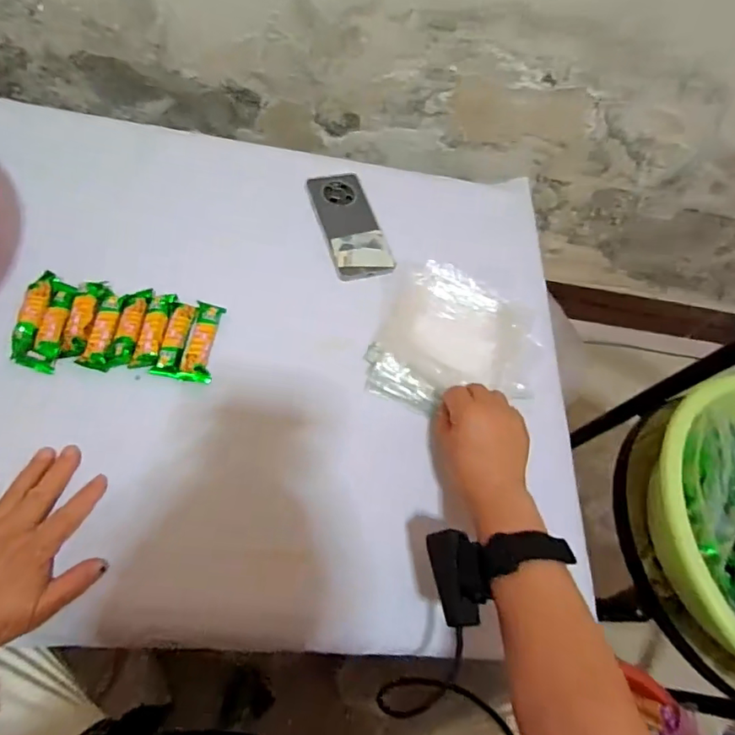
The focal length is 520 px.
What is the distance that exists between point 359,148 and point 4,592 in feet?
2.518

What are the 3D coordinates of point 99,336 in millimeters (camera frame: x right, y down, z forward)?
(-270, -32, 503)

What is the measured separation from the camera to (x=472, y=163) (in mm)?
860

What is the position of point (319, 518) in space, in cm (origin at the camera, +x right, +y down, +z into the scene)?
(-4.8, 14.4, 50.9)

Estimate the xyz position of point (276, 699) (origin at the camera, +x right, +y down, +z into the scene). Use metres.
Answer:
(-0.126, 0.447, 0.733)

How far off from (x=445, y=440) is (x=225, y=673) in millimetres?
500

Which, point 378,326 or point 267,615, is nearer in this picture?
point 267,615

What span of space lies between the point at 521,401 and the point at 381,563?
0.236 metres

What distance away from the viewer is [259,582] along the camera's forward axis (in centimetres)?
48.1

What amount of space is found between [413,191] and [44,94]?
62.9cm

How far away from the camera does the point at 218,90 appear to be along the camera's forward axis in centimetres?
77.1

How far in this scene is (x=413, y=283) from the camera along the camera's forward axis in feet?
2.009

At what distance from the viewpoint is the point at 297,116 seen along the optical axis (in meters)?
0.816

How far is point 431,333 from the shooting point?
0.579 m

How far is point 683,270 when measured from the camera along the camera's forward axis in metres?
1.065

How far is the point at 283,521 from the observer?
0.504 m

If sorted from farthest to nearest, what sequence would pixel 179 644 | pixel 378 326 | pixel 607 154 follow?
1. pixel 607 154
2. pixel 378 326
3. pixel 179 644

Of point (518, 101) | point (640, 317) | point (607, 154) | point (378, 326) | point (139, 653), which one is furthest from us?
point (640, 317)

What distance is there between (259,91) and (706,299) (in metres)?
1.053

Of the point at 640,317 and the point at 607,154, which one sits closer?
the point at 607,154

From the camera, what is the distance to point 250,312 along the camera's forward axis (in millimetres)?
573

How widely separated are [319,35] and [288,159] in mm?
191

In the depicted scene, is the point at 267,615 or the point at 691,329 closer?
the point at 267,615
